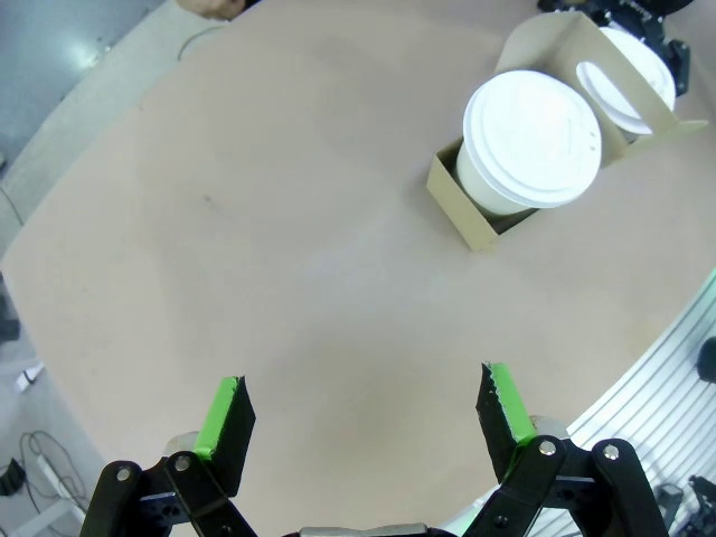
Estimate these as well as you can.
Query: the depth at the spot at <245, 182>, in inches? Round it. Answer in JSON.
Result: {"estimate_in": 16}
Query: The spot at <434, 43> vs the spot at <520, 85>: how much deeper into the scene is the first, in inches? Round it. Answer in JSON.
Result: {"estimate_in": 7}
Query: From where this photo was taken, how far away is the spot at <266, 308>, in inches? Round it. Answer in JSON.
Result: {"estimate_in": 16}
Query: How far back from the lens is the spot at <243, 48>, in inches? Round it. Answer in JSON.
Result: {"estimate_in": 16}
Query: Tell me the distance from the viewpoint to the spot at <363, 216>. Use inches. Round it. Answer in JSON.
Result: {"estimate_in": 16}
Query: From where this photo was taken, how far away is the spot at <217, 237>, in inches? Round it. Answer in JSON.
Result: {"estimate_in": 16}
